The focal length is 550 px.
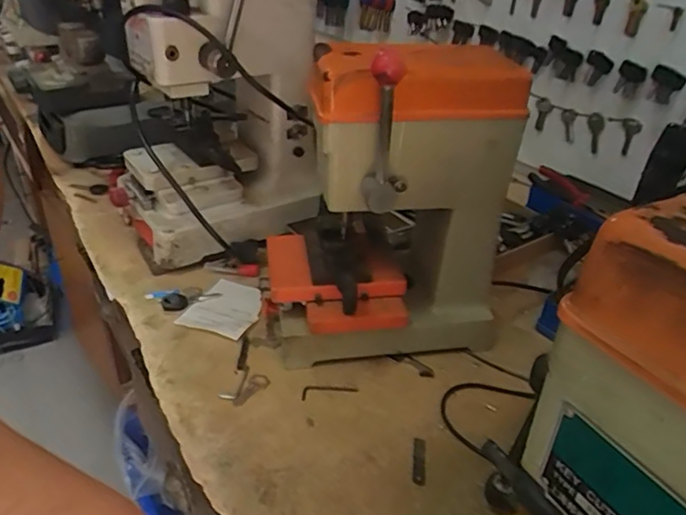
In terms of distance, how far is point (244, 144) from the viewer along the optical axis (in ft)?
2.641

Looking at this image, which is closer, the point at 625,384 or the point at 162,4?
the point at 625,384

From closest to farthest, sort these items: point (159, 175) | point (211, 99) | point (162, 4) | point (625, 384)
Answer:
point (625, 384) < point (162, 4) < point (159, 175) < point (211, 99)

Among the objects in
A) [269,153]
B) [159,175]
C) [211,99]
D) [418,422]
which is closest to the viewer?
[418,422]

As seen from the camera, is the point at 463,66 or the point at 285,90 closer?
the point at 463,66

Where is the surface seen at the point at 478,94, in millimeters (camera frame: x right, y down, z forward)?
(115, -138, 471)

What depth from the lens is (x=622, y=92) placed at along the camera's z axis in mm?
807

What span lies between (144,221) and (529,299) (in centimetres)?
50.1

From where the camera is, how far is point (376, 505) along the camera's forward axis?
1.464 ft

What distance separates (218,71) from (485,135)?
32.2cm

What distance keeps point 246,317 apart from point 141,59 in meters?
0.338

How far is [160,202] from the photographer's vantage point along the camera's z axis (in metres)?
0.710

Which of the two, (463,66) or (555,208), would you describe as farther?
(555,208)

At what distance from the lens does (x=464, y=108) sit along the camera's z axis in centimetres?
48.2

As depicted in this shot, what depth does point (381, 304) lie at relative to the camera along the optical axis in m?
0.567

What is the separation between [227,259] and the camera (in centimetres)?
71.2

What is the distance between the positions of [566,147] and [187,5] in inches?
24.48

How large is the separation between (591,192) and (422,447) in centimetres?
57.9

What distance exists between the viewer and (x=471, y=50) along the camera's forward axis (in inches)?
20.24

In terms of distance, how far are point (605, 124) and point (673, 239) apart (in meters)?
0.738

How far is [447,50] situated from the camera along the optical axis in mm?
514

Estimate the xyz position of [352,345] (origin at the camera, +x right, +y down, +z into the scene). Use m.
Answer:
(0.010, 0.092, 0.582)

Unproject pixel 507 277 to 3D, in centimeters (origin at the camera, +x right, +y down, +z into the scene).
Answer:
(21.2, 2.6, 71.6)
